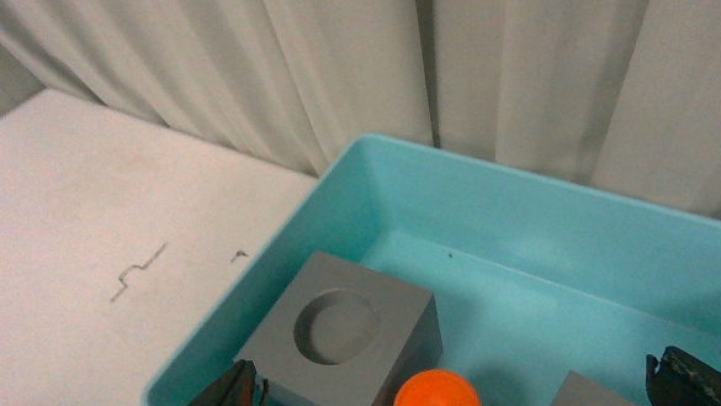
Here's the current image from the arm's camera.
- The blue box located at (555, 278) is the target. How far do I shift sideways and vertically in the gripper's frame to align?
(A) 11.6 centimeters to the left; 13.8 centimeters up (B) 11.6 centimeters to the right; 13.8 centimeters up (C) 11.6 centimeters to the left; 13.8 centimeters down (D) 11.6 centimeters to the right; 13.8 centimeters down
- (D)
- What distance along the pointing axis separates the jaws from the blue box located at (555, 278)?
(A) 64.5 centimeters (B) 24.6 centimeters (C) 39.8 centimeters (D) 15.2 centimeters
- (B)
